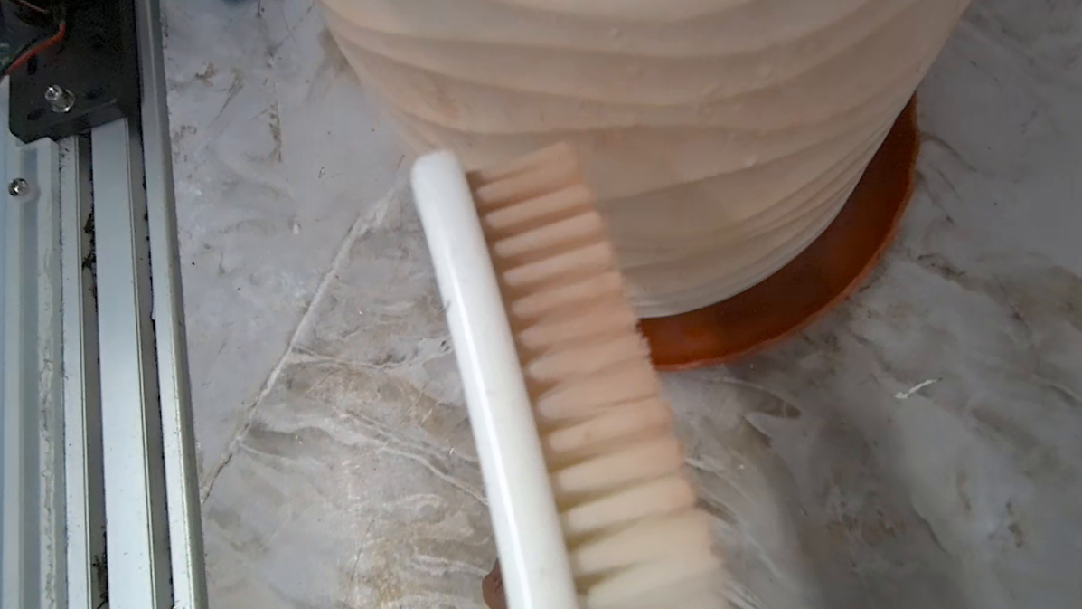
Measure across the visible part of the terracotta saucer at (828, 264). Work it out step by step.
True span ≈ 12.8 cm
Edge pixels: (670, 370), (916, 167)
Span in pixels = √((916 - 670)² + (370 - 167)²) = 319 px
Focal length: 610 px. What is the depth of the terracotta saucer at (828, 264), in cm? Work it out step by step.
Distance from the camera = focal length · true span / span in pixels = 610 · 12.8 / 319 = 24.5 cm
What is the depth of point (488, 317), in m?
0.089
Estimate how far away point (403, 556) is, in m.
0.252
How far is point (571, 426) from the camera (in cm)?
8.9
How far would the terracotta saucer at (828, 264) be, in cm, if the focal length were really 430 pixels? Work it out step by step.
Distance from the camera = focal length · true span / span in pixels = 430 · 12.8 / 319 = 17.3 cm
